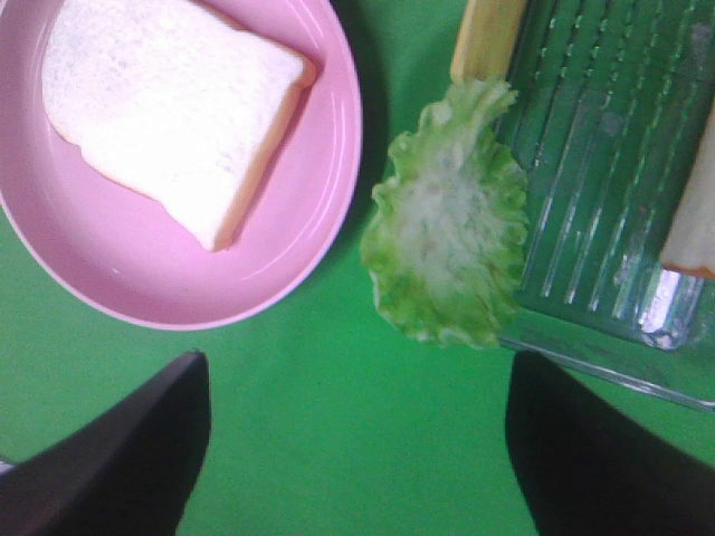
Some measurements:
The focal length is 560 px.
Say the depth of pixel (59, 350).
1: 708 mm
2: 337 mm
2: 337 mm

Where along the depth axis is pixel (687, 20), counting from the camera?
1: 238 mm
2: 62 mm
3: 468 mm
4: 121 mm
1: 238 mm

I want to know how far pixel (110, 218) is from pixel (438, 232).
1: 88 mm
2: 190 mm
2: 190 mm

Is it pixel (301, 218) or pixel (438, 232) that's closer to the camera?
1: pixel (438, 232)
2: pixel (301, 218)
1: pixel (438, 232)

From the camera, how far is pixel (507, 284)?
1: 246 mm
2: 128 mm
1: 246 mm

